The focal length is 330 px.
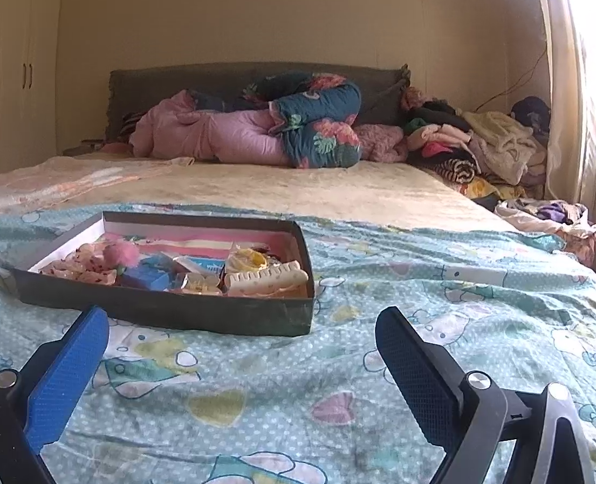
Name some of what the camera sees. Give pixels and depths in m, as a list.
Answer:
- jewelry tray [159, 306]: 0.258 m

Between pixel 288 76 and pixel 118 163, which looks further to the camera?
pixel 288 76

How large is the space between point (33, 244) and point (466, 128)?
2.02 metres

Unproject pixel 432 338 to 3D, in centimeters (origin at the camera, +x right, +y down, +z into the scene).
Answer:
(11.8, 8.2, 26.1)

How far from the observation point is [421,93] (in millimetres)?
1871

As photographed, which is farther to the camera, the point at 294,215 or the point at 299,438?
the point at 294,215

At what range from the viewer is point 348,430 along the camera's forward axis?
186 millimetres

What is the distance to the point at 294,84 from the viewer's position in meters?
1.53

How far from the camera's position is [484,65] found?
201.8cm

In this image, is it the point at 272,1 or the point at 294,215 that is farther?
the point at 272,1

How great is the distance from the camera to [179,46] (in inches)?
81.27

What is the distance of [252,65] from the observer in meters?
2.04

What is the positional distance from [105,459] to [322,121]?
1372mm

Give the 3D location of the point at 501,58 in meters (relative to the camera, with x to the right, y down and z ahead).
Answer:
(1.706, -1.377, 1.979)

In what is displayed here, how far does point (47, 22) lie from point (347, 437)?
11.075 feet

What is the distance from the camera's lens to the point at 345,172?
4.159ft

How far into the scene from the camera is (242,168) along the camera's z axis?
48.27 inches

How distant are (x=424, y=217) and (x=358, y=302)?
454mm
